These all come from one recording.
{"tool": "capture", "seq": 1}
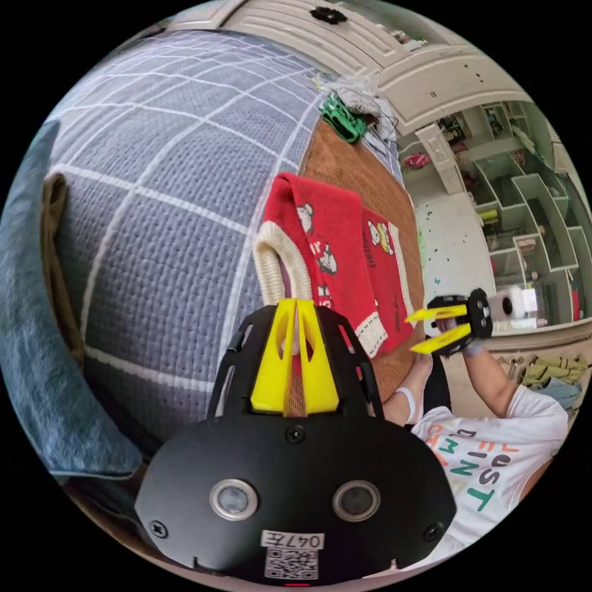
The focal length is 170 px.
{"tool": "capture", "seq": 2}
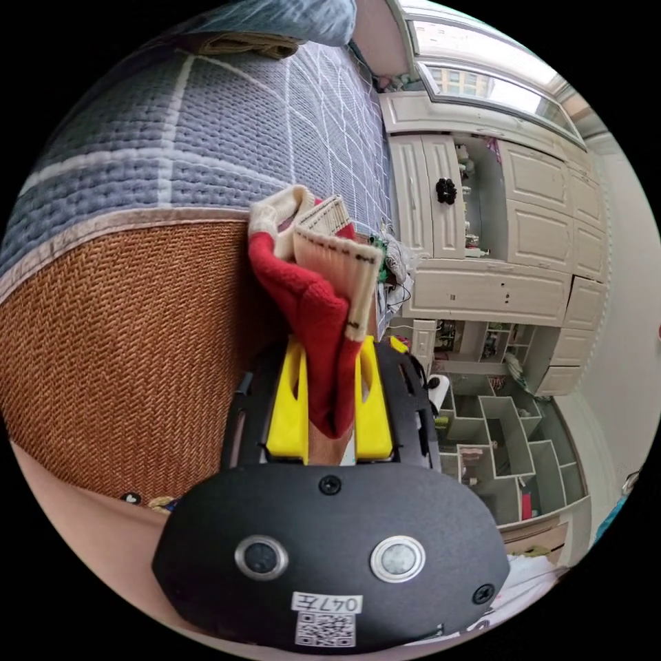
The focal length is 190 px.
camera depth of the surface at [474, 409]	2967 millimetres.
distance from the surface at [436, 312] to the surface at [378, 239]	1789 millimetres.
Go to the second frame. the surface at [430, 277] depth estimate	2313 millimetres.
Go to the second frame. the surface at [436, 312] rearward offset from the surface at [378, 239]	1319 millimetres.
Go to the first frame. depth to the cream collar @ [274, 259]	362 millimetres.
